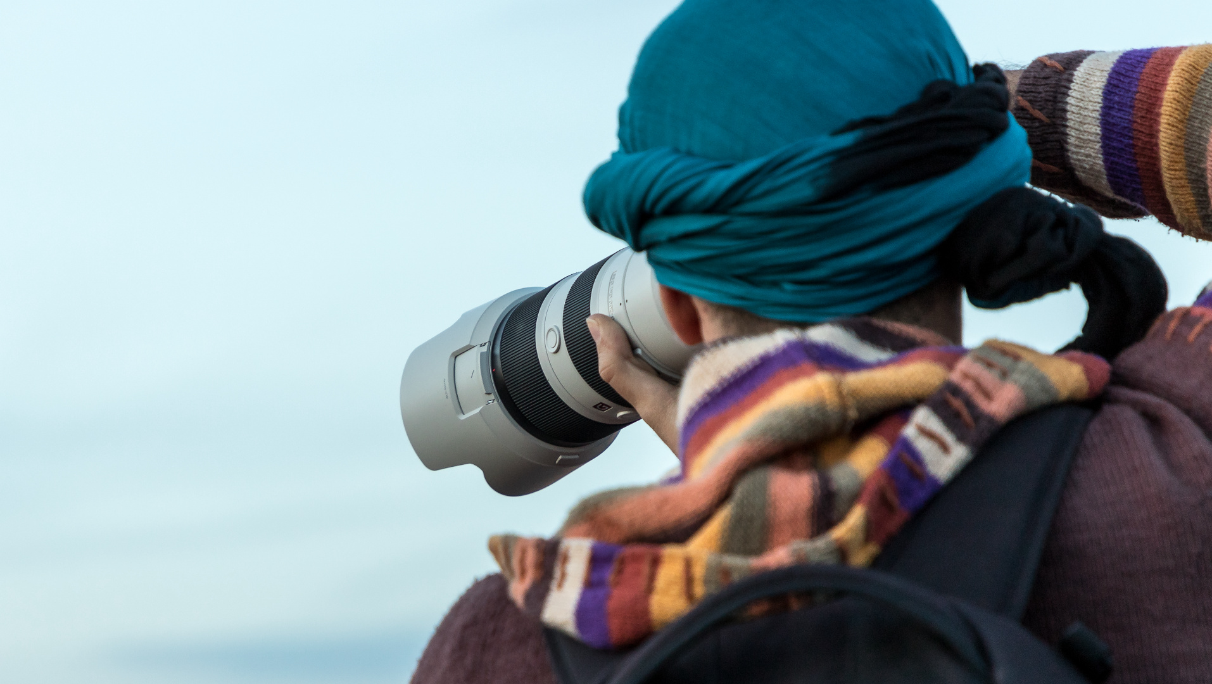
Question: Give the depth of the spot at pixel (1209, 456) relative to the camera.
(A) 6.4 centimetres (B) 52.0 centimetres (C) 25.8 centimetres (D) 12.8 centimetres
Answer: B

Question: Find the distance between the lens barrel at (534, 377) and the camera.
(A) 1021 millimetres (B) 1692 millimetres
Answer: A

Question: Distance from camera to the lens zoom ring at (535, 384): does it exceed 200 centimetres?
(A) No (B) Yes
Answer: A

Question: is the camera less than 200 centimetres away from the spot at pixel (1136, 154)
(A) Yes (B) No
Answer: A

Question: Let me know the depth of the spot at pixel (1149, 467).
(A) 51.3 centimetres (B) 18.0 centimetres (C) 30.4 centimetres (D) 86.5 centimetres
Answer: A

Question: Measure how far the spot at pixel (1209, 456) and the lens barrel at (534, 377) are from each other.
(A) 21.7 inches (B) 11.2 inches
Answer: A

